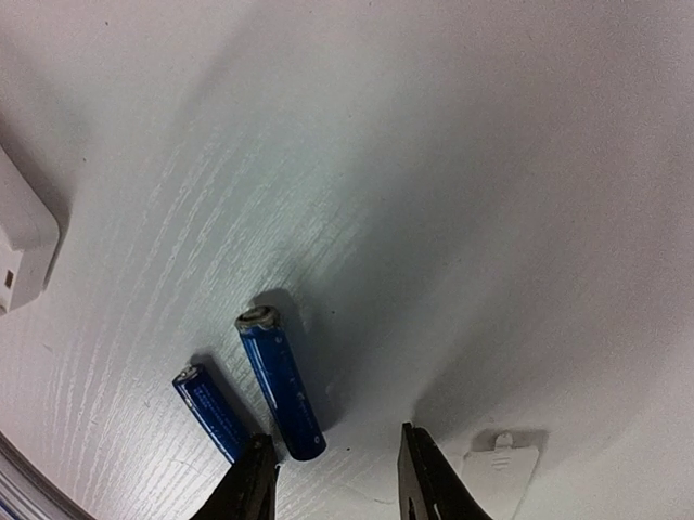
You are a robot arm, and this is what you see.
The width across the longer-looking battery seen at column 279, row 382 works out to 1.0 centimetres.
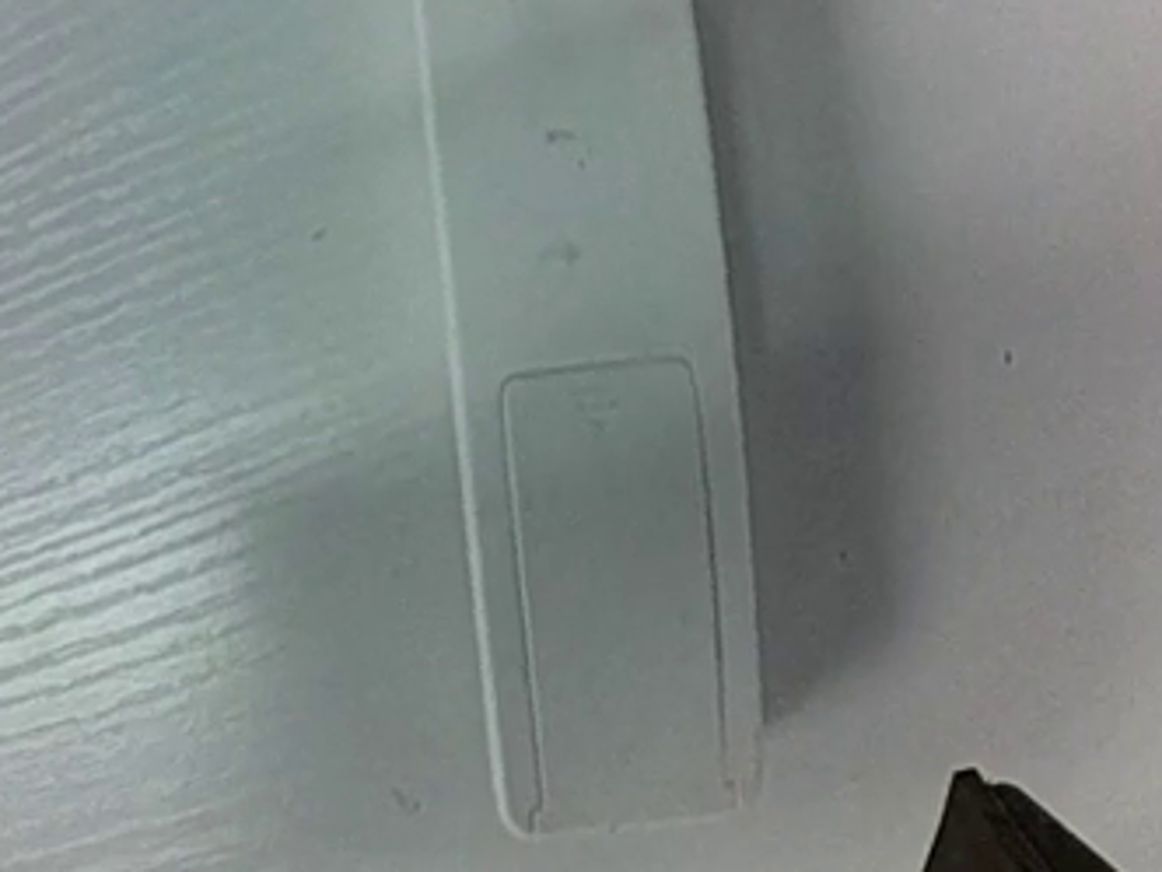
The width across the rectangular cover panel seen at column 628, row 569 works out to 2.4 centimetres.
